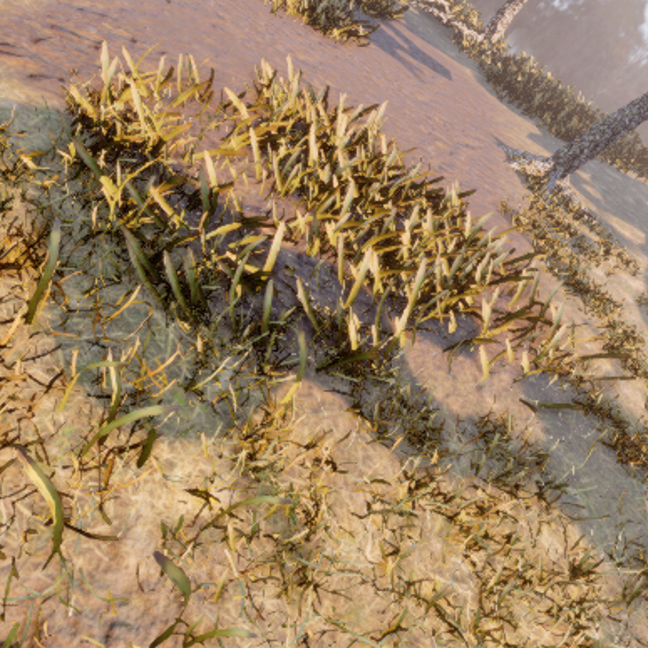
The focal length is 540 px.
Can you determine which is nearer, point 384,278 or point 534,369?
point 384,278

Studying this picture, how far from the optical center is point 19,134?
5279 millimetres

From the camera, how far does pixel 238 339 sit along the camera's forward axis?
5.24m

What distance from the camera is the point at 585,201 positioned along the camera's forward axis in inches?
698

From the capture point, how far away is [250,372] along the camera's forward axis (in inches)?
196

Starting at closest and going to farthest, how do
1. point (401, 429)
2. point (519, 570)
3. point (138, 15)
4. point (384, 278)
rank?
point (519, 570), point (401, 429), point (384, 278), point (138, 15)

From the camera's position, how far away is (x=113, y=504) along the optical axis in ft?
11.3

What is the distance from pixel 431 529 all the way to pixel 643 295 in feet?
34.6

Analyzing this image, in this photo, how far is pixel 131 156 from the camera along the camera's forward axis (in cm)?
625

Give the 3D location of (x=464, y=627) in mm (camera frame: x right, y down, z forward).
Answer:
(1129, 2479, 4367)

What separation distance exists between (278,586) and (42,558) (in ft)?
5.14

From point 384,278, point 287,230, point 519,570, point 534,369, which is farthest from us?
point 534,369

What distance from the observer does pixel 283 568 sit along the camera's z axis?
12.4 ft

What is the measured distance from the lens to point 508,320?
8.02 metres

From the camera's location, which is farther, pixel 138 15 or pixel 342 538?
pixel 138 15

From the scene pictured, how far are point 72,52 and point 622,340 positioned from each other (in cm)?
1041

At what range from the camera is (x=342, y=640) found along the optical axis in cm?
372

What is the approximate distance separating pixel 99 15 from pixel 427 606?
9869 mm

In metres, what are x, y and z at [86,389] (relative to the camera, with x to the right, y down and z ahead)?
(-1.82, 0.50, 3.91)

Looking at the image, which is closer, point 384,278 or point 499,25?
point 384,278

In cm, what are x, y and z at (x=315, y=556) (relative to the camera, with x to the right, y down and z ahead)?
(-8, 180, 406)

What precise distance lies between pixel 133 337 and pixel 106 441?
1075 mm

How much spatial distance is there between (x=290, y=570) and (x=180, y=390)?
5.49 ft
